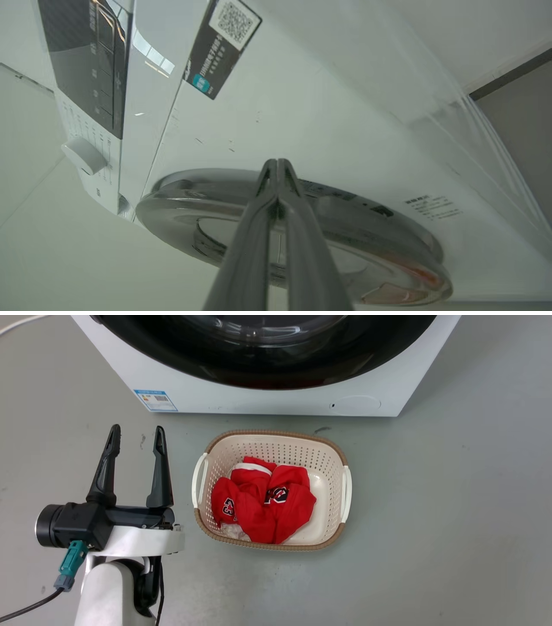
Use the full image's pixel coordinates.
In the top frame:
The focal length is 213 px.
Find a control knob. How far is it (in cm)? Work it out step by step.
Position in the image: (84, 156)
Endpoints: (71, 139), (97, 171)
Apparent size = √((97 - 71)² + (171 - 139)²) = 41 px
Real size ≈ 5.1 cm
Distance from the camera = focal length × real size / apparent size = 213 × 5.1 / 41 = 26.5 cm
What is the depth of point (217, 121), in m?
0.175
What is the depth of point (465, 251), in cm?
24.9
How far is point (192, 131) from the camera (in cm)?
19.0
